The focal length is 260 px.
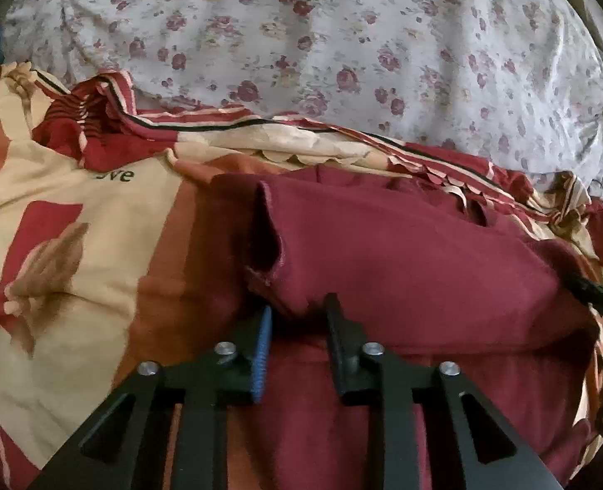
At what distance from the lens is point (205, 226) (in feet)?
0.55

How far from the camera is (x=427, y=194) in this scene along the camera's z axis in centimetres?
22.4

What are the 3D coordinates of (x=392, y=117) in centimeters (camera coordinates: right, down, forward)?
(10.7, -14.8, 26.0)

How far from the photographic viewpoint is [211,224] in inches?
6.43

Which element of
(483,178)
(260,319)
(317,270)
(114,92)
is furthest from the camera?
(483,178)

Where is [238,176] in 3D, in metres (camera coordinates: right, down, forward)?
(-0.043, -0.048, 0.170)

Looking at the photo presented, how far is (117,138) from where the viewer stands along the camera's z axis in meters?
0.21

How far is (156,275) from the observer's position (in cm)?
14.0

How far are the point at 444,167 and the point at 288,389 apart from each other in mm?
290

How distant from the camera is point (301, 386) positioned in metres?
0.11

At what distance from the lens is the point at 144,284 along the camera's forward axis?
134mm

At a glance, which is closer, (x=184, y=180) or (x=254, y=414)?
(x=254, y=414)

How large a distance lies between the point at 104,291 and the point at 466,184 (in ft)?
1.26

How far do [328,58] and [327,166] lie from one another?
131 mm

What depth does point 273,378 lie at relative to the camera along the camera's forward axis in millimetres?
113

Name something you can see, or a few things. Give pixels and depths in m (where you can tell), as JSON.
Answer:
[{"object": "maroon garment", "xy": [403, 260]}, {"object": "floral sheet", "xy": [341, 50], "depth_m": 0.218}, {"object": "patterned blanket", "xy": [70, 218]}]

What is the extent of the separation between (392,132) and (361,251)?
0.670 feet

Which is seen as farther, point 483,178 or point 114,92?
point 483,178
